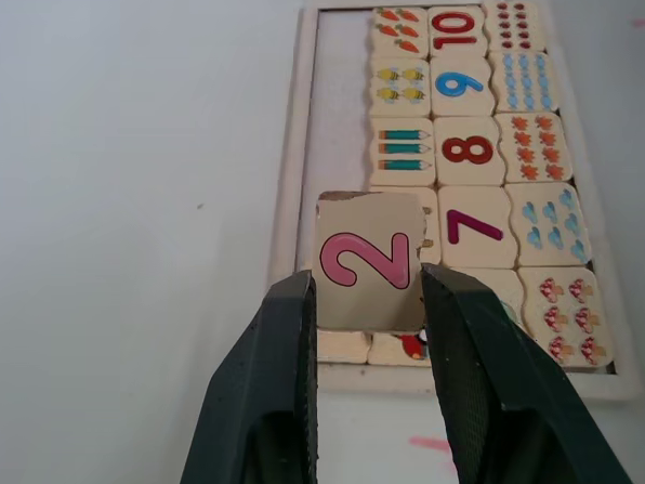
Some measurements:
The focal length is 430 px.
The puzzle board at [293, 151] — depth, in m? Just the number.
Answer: 0.192
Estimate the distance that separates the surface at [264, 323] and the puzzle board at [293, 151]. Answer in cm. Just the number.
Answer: 12.9
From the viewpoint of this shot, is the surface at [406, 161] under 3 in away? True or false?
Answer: False
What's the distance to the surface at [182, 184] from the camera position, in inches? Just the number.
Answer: 7.5
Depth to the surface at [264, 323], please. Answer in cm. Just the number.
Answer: 7.5
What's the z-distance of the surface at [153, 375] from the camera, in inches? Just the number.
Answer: 6.2
